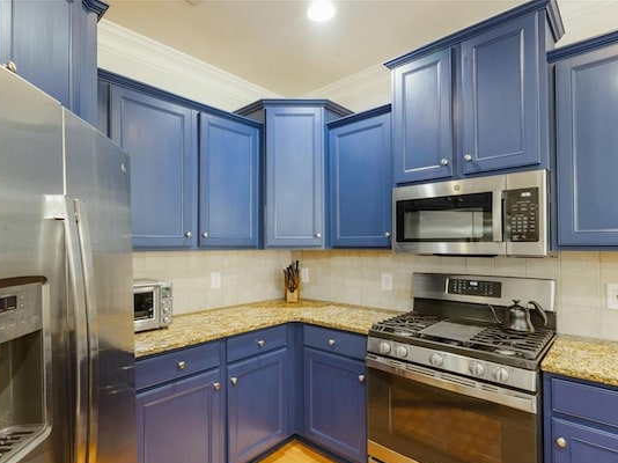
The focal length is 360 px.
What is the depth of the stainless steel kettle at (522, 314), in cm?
184.0
